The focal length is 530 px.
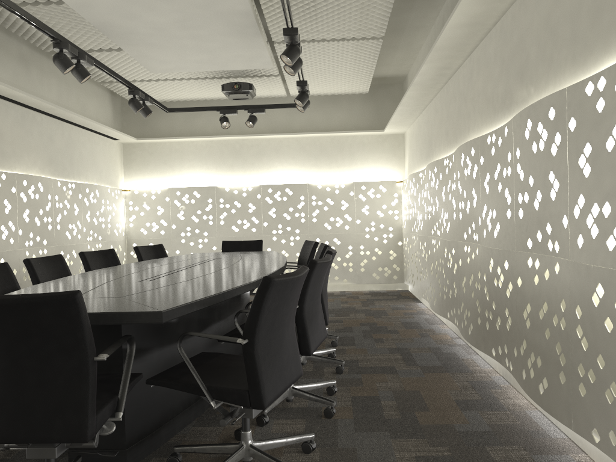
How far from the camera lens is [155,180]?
705cm

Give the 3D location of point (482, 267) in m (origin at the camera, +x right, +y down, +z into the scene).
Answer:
(1.04, 0.22, 3.19)

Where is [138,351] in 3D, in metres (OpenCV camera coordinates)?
(-0.68, 0.48, 2.12)

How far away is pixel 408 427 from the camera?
238cm

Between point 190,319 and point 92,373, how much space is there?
0.96 metres

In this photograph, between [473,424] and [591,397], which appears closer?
[591,397]

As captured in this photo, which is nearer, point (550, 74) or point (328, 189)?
point (550, 74)

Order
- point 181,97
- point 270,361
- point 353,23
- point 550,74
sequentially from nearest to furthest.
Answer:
point 270,361, point 550,74, point 353,23, point 181,97

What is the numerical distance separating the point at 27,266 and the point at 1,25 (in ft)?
8.24

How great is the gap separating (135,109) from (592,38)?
354 cm

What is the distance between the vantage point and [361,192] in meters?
6.79

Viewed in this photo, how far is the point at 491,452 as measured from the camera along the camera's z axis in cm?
211

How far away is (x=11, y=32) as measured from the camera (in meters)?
4.64

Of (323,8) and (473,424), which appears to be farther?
(323,8)

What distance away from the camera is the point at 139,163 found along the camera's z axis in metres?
7.05

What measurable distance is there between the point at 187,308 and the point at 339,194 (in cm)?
505

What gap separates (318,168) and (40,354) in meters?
5.61

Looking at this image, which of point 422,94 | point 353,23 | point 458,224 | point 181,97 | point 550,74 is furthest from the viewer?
point 181,97

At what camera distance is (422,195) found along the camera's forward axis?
5644 millimetres

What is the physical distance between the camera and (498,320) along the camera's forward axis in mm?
3133

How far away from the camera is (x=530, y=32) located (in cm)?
253

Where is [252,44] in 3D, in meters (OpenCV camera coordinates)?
(-0.38, -1.28, 3.66)

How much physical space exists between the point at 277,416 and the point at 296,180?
4675 mm
